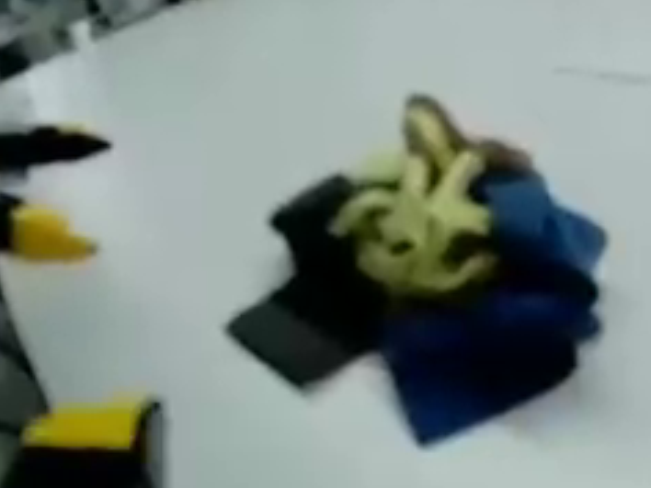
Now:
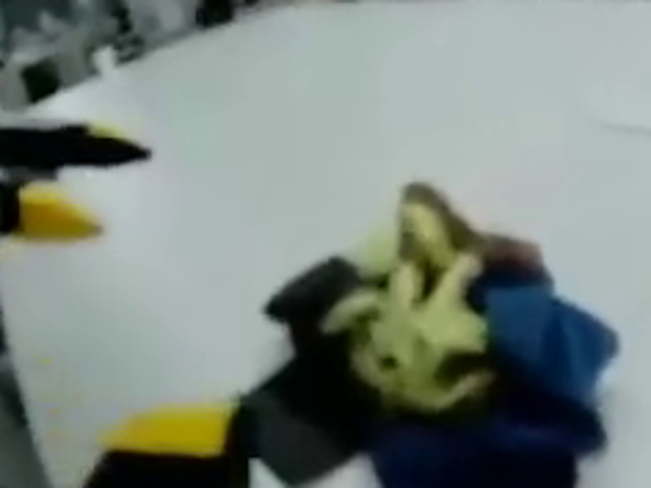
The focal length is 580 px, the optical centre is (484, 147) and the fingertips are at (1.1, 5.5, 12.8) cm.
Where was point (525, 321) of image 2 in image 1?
[524, 209]
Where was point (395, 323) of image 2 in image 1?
[406, 211]
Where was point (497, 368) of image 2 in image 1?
[500, 251]
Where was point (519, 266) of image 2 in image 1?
[515, 167]
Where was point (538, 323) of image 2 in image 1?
[536, 211]
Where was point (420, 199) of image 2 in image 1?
[422, 108]
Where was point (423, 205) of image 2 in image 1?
[425, 113]
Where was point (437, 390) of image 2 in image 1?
[444, 272]
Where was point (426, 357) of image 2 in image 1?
[436, 238]
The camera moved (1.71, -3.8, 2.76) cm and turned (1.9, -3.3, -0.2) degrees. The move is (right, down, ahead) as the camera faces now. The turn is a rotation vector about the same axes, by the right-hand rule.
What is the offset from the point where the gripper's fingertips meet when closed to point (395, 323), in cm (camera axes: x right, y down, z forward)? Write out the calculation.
In image 1: (406, 211)
Lens distortion: too large to triangulate
Estimated depth ≈ 23.9 cm
Right of the camera ≈ -3.8 cm
Down from the camera ≈ 7.6 cm
Offset = (right, down, depth) - fingertips = (-3.8, 7.6, 23.9) - (1.1, 5.5, 12.8) = (-4.9, 2.1, 11.1) cm
Between the fingers? no
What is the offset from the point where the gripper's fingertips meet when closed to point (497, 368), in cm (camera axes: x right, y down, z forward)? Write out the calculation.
In image 1: (500, 251)
Lens distortion: too large to triangulate
Estimated depth ≈ 23.4 cm
Right of the camera ≈ 0.6 cm
Down from the camera ≈ 9.4 cm
Offset = (right, down, depth) - fingertips = (0.6, 9.4, 23.4) - (1.1, 5.5, 12.8) = (-0.5, 3.9, 10.6) cm
Between the fingers? no
